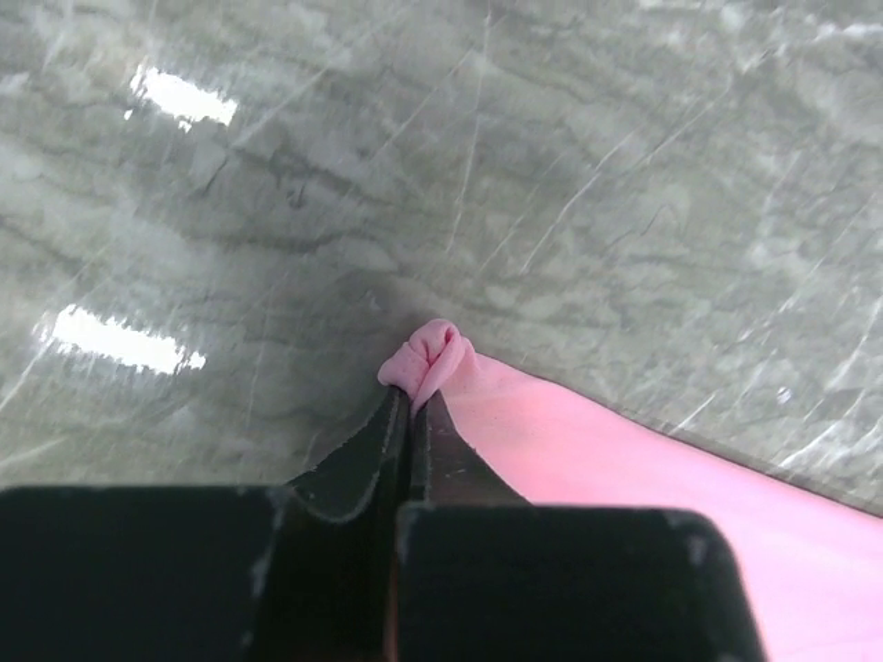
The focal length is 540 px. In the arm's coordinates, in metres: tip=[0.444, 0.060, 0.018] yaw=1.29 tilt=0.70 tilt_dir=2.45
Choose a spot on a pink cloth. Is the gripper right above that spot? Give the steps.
Pink cloth: pixel (807, 550)
Going straight down, the gripper lands at: (412, 391)
Error right in the picture ≈ 0.171 m
Error up in the picture ≈ -0.088 m
Picture right, in the arm's axes = (cos(yaw), sin(yaw)) = (cos(1.29), sin(1.29)) = (0.277, 0.961)
Picture up, in the arm's axes = (-sin(yaw), cos(yaw)) = (-0.961, 0.277)
Move = error right × picture right + error up × picture up = 0.171 × (0.277, 0.961) + (-0.088) × (-0.961, 0.277) = (0.132, 0.140) m
New position = tip + move = (0.444, 0.060) + (0.132, 0.140) = (0.576, 0.200) m
Length of the move = √(0.132² + 0.140²) = 0.192 m
Lined up (within 0.02 m)? 0.192 ≥ 0.02, so no
